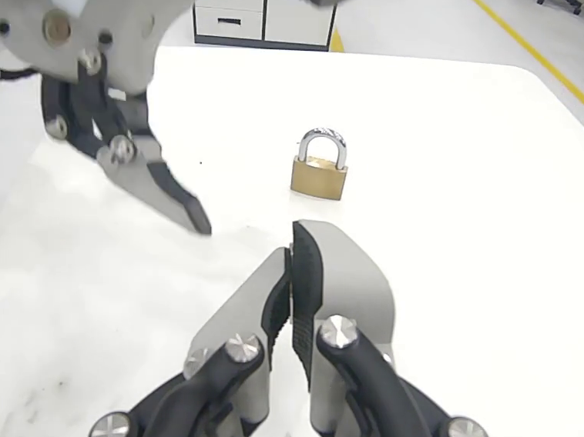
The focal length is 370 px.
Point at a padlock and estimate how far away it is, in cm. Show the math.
Pixel: (319, 178)
Opposite edges: (296, 157), (346, 168)
Apparent size = √((346 - 296)² + (168 - 157)²) = 51 px
Actual size ≈ 4.2 cm
Depth = focal length × actual size / apparent size = 370 × 4.2 / 51 = 30.5 cm
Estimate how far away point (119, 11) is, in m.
0.137
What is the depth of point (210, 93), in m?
0.418
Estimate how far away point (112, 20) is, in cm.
13.9
